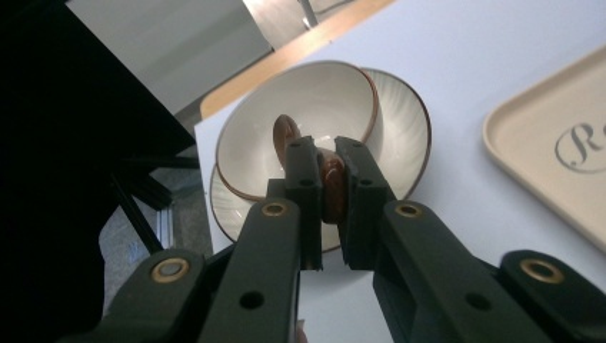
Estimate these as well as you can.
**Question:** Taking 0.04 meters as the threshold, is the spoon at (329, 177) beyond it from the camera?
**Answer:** Yes.

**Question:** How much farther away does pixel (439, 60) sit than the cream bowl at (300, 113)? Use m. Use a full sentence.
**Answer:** In this image, pixel (439, 60) is behind the cream bowl at (300, 113) by roughly 0.040 meters.

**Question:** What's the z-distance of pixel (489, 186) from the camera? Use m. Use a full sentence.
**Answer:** In this image, the depth of pixel (489, 186) is roughly 0.198 meters.

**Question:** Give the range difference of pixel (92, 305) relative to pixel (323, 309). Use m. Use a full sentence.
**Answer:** Relative to the camera, pixel (92, 305) is deeper than pixel (323, 309) by 0.806 meters.

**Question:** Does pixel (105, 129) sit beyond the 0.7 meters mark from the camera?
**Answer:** Yes.

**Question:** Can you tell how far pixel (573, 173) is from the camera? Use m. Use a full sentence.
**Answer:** As far as I can tell, pixel (573, 173) is 0.180 meters from the camera.

